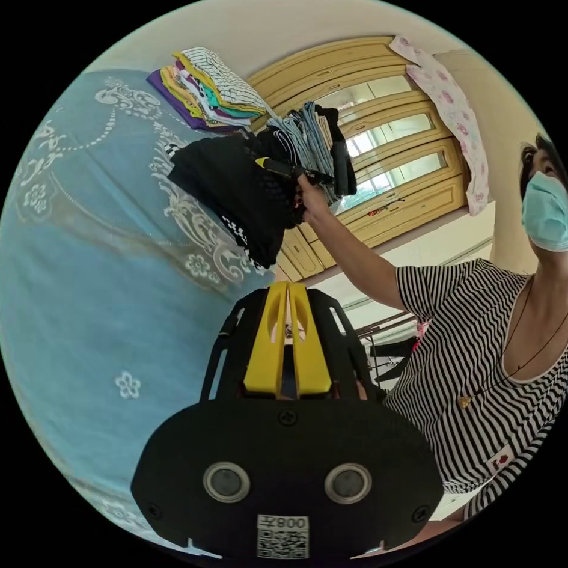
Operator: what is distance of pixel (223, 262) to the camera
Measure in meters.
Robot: 0.270 meters
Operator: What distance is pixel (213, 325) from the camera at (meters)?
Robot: 0.204 meters
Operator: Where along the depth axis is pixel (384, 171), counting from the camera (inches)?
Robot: 40.5 inches
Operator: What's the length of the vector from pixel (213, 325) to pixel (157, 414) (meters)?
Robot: 0.126 meters
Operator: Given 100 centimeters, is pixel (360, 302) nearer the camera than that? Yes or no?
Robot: no
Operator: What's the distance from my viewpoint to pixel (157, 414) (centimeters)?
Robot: 10.0 centimeters
